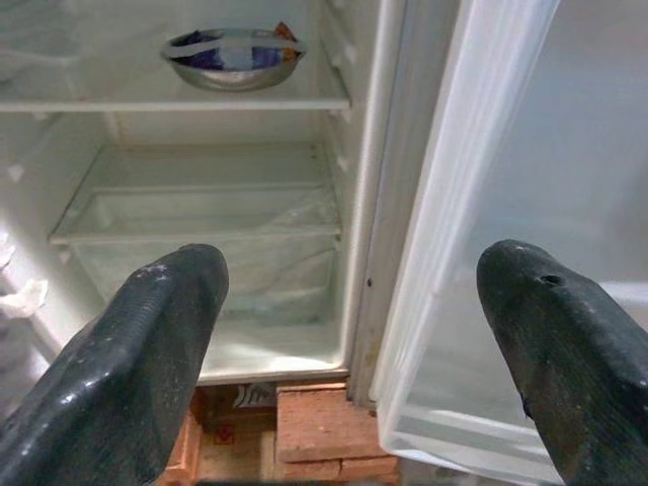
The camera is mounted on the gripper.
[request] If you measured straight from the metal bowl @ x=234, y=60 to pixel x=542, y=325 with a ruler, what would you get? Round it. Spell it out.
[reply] Eighteen inches.
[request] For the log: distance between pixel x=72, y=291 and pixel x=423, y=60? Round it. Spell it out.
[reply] Twenty-one inches.
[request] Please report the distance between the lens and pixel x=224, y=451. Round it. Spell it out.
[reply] Thirty-two inches.
